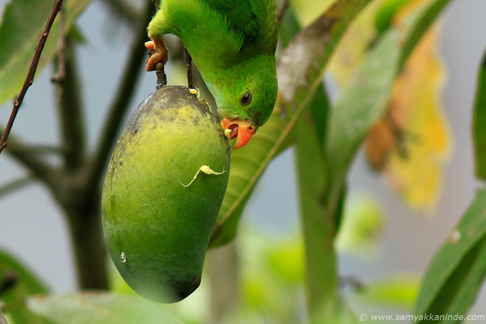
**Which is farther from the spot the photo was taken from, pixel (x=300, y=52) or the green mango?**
Pixel (x=300, y=52).

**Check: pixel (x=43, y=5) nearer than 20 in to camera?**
yes

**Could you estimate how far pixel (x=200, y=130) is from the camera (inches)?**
10.5 in.

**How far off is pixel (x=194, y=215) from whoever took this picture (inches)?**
Its depth is about 10.3 in.

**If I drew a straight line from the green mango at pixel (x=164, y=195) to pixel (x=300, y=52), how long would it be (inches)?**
5.9 in

